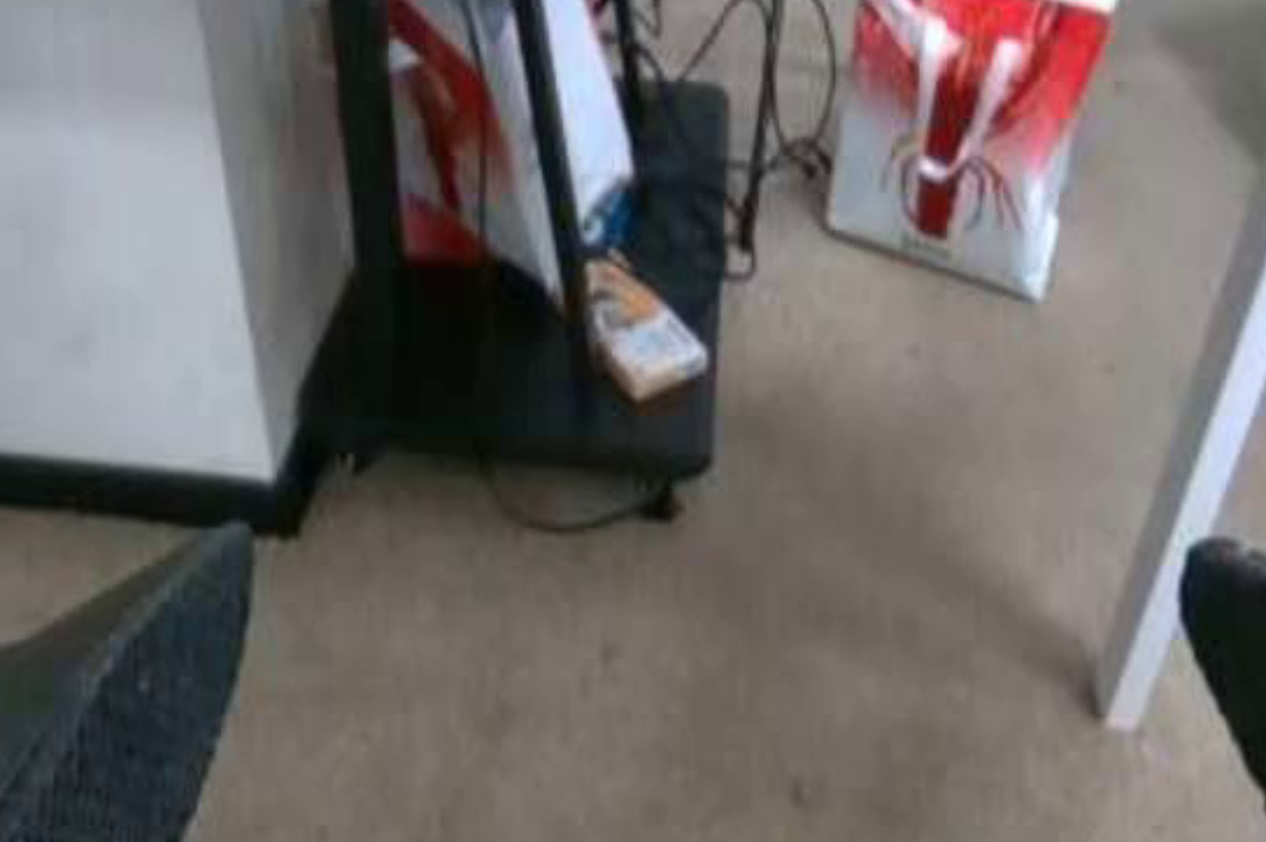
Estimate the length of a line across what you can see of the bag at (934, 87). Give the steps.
True span ≈ 27.1 cm
Edges: (852, 67), (1074, 121)
Span in the image = √((1074 - 852)² + (121 - 67)²) = 228 px
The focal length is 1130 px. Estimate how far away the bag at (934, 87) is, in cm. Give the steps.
Distance = focal length · true span / span in the image = 1130 · 27.1 / 228 = 134.3 cm
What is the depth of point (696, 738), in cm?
99.2
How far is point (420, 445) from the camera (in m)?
1.146
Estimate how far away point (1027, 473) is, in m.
1.238
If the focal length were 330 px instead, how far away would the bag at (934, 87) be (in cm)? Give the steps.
Distance = focal length · true span / span in the image = 330 · 27.1 / 228 = 39.2 cm
